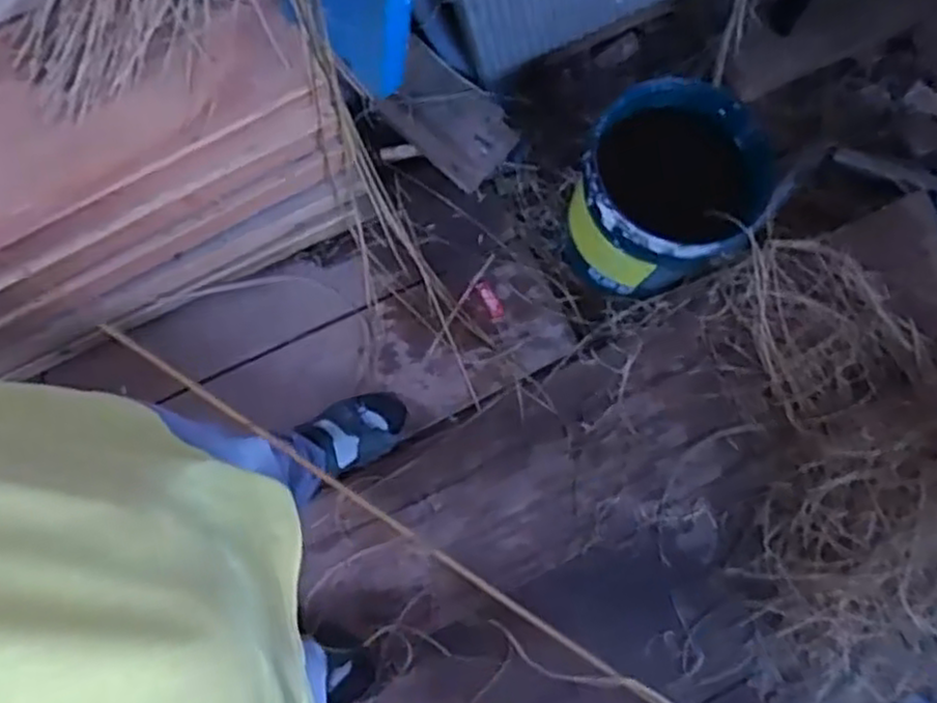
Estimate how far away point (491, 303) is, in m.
1.359
